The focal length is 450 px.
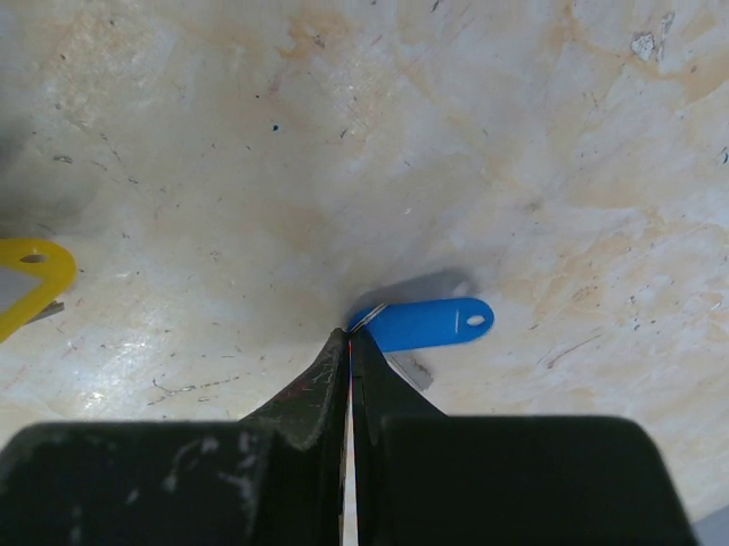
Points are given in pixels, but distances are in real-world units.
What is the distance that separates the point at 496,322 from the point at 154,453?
15.1 centimetres

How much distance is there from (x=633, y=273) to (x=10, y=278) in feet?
0.64

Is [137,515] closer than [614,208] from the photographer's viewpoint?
Yes

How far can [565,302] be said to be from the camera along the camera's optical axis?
171 mm

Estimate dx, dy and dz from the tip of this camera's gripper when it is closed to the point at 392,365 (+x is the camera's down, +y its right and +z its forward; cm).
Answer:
(1.4, 1.4, 2.1)

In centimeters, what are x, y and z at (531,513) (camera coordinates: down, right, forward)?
(1.6, 1.1, 3.0)

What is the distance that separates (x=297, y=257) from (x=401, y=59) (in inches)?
2.34

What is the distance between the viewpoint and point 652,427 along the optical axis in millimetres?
259

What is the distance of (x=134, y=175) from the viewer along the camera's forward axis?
0.11 meters

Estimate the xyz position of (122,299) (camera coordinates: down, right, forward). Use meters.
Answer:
(0.007, -0.068, 0.125)

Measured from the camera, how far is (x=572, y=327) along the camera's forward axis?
0.596 ft

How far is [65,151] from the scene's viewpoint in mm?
99

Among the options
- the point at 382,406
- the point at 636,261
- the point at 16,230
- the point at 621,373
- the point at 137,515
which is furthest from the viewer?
the point at 621,373

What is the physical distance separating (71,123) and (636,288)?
193mm

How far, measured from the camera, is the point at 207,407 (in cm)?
16.1

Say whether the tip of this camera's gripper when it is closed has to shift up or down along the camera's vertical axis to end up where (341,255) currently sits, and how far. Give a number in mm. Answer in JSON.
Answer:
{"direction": "up", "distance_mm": 27}

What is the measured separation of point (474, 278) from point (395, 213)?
0.135 feet

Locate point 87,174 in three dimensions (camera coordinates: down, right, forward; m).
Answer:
(-0.024, -0.065, 0.103)

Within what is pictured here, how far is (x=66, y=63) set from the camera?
89 millimetres

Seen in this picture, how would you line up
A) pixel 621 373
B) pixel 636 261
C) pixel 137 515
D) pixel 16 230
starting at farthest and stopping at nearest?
pixel 621 373 → pixel 636 261 → pixel 16 230 → pixel 137 515

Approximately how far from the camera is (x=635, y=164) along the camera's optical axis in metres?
0.14

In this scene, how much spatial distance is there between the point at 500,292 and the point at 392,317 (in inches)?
1.62

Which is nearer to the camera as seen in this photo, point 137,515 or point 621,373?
point 137,515

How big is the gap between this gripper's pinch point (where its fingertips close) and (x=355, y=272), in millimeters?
24

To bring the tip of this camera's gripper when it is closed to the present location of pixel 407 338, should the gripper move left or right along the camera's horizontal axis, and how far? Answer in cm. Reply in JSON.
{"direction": "right", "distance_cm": 1.9}

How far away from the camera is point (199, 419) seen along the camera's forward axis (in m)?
0.16

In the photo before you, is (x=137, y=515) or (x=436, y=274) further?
(x=436, y=274)
